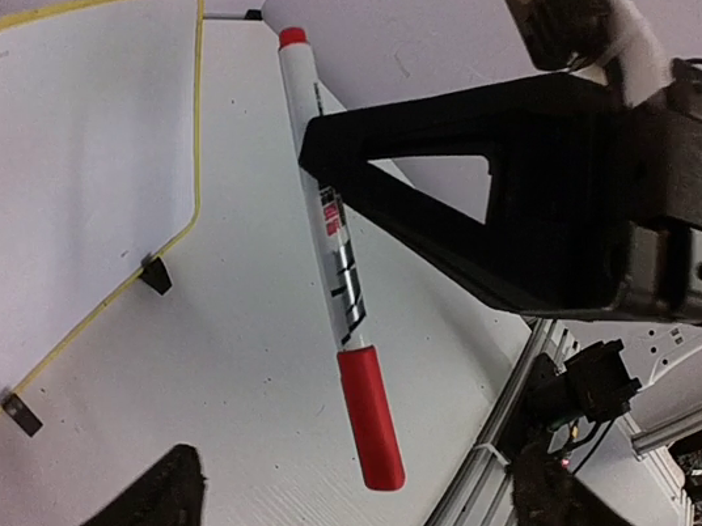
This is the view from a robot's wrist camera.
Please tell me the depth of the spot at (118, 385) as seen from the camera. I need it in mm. 289 mm
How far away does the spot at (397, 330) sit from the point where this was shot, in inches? 19.1 in
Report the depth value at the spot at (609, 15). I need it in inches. 4.7 in
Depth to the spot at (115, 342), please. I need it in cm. 30.4 cm
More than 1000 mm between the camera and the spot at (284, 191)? no
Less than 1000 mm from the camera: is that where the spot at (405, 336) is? yes
